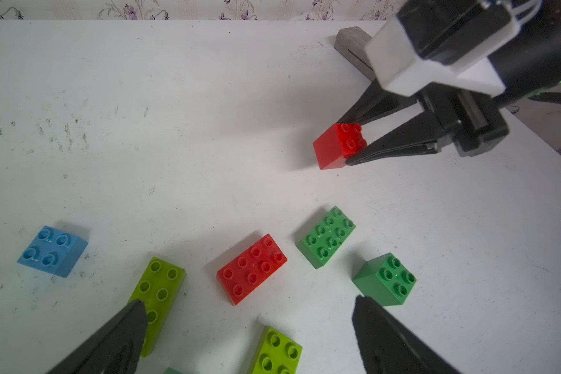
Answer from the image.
Q1. From the wrist camera's point of view, how high or low is the lime green lego brick located at x=273, y=366 relative to the gripper's aim? Round it.
A1. Down 10 centimeters.

Q2. How far does the hand have to reach forward to get level with the lime green lego brick located at x=273, y=366? Round it.
A2. Around 3 centimeters.

Q3. Check whether the end effector's approach axis comes within 5 centimeters of the green toy brick located at x=329, y=235. Reply YES or NO.
A3. NO.

Q4. What's the sideways correction so the jaws line up with the blue brick located at x=55, y=249? Round it.
A4. Left 17 centimeters.

Q5. Compared with the jaws, is the lime green lego brick located at x=273, y=366 on the left or the right?
A5. Right.

Q6. How far past the fingertips, in the pointing direction, is the green toy brick located at x=329, y=235? Round it.
A6. Around 12 centimeters.

